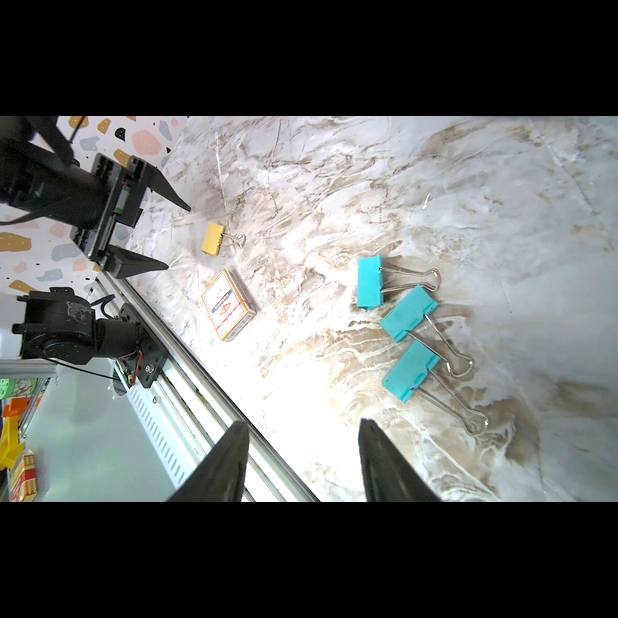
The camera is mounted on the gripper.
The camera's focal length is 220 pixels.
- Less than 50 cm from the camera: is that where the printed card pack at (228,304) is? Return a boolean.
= true
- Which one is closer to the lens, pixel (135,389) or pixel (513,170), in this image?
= pixel (513,170)
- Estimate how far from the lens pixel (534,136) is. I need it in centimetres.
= 20.3
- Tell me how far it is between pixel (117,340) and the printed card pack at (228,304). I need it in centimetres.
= 23.0
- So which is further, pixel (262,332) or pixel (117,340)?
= pixel (117,340)
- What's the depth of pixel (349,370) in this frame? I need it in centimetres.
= 23.4
